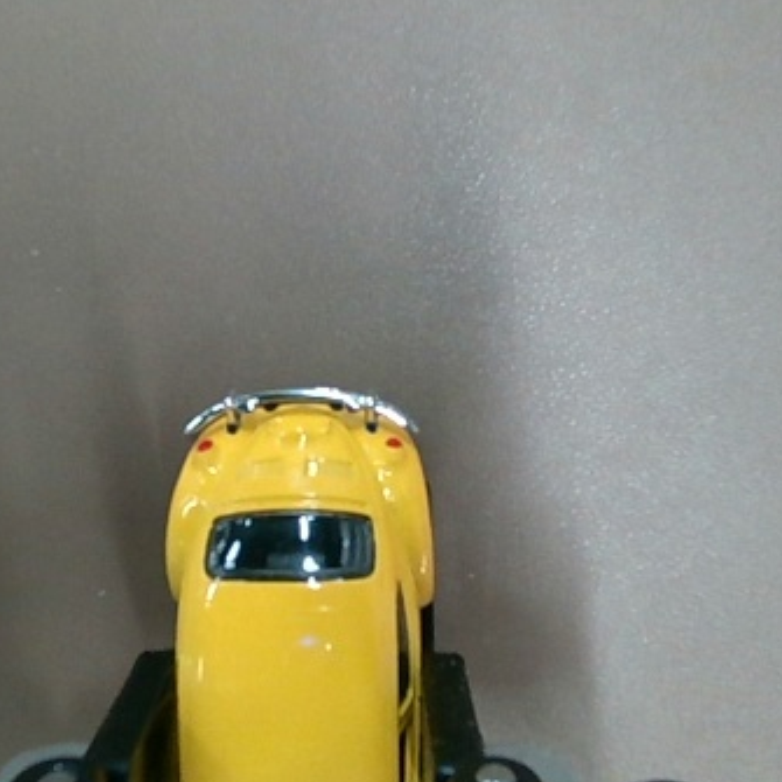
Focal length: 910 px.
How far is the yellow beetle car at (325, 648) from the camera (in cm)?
13.9
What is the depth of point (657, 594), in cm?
16.8
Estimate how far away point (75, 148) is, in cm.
16.9
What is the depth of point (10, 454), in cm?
17.1
